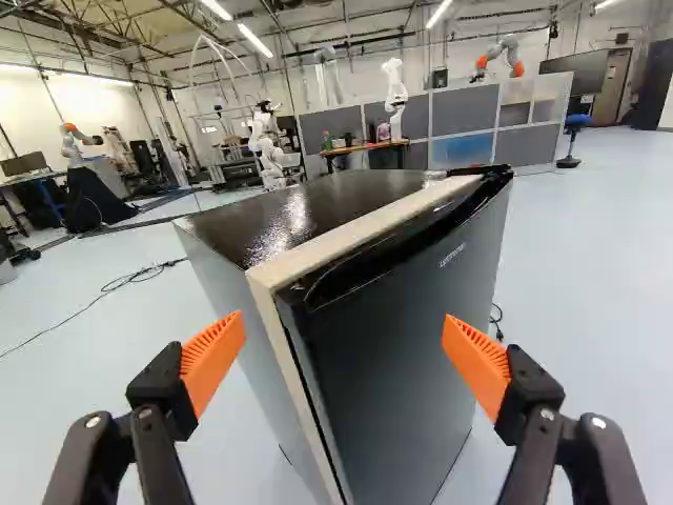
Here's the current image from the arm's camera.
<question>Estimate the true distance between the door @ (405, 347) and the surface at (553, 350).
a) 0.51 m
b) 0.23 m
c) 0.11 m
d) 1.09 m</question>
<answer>d</answer>
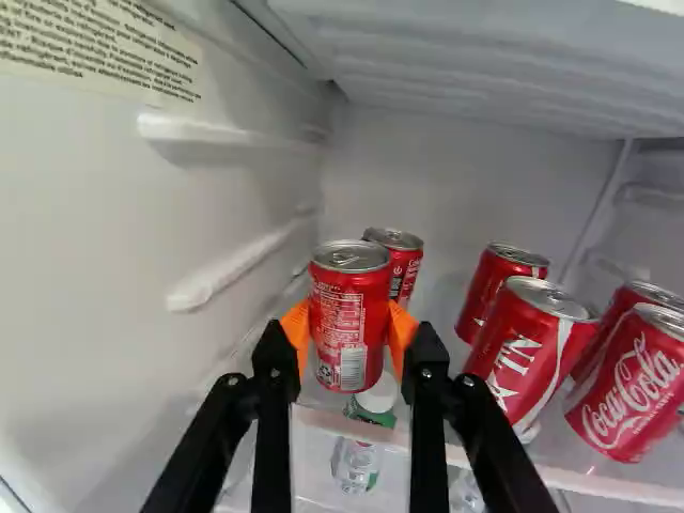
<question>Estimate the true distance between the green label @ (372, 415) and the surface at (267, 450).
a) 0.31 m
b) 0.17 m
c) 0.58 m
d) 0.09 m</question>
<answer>b</answer>
